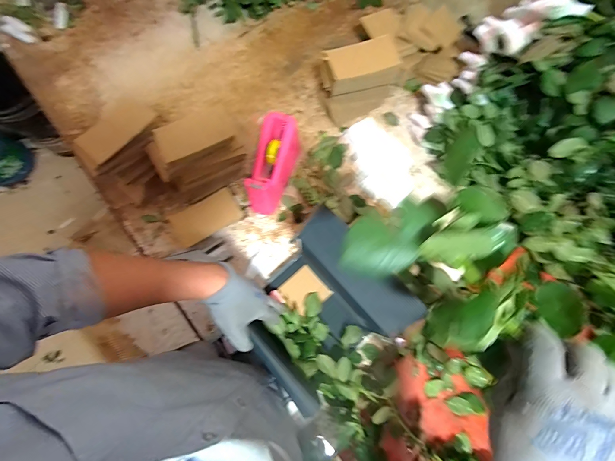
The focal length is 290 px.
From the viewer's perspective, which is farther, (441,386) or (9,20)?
(9,20)

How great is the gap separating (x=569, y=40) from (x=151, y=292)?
0.792m

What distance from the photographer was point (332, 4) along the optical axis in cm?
83.8

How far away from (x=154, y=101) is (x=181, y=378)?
67.3 centimetres

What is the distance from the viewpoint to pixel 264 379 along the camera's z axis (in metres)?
0.439

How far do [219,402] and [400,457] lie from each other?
0.407 m

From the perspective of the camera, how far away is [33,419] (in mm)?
182

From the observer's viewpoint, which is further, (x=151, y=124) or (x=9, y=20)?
(x=9, y=20)

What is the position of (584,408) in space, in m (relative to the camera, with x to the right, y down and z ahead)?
(0.193, 0.124, 0.199)

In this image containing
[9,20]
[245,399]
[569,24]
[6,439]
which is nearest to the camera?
[6,439]

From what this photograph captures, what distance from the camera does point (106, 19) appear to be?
0.820 m

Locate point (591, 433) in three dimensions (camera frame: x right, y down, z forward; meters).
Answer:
(0.192, 0.137, 0.193)

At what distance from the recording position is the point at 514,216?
1.947ft

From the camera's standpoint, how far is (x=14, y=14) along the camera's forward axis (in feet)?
2.750

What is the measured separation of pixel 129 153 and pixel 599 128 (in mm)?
868

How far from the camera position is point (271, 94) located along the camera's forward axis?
2.459 feet

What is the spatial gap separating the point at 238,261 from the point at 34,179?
158.1cm

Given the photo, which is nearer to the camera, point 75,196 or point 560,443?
point 560,443

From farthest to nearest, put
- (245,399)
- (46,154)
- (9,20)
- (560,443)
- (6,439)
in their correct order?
1. (46,154)
2. (9,20)
3. (245,399)
4. (560,443)
5. (6,439)

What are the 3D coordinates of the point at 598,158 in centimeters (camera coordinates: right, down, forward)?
(57.6, -14.2, 56.7)

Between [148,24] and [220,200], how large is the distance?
600 mm

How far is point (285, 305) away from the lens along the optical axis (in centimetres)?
56.0

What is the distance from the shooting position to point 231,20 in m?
0.812
